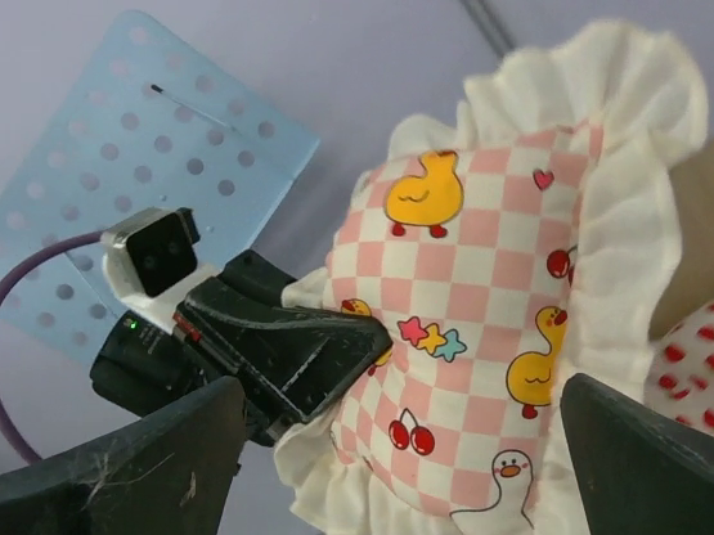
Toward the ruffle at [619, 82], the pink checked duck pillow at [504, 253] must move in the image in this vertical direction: up.
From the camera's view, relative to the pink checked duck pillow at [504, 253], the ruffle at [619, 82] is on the right.
